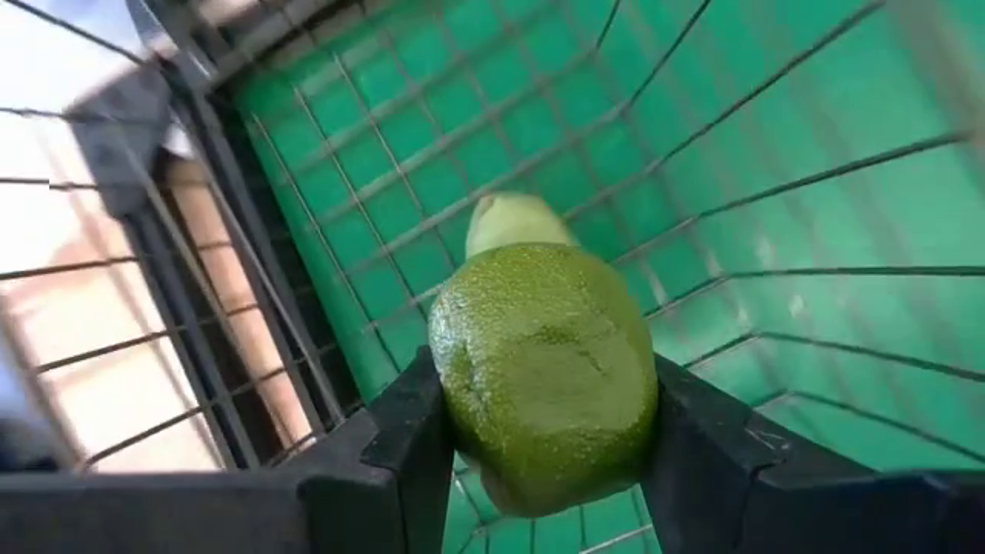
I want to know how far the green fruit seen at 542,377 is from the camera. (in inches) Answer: 3.2 inches.
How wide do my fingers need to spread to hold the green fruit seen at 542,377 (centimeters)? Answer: 3.6 centimeters.
